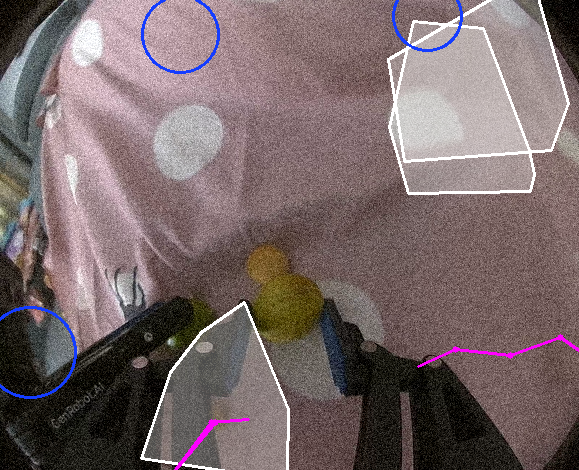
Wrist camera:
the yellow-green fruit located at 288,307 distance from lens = 0.10 m
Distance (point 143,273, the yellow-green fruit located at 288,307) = 0.15 m
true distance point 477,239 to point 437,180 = 0.04 m
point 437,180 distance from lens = 0.11 m
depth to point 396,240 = 0.12 m
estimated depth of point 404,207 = 0.12 m
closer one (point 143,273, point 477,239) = Point 477,239
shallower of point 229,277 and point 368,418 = Point 368,418
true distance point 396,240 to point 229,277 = 0.12 m
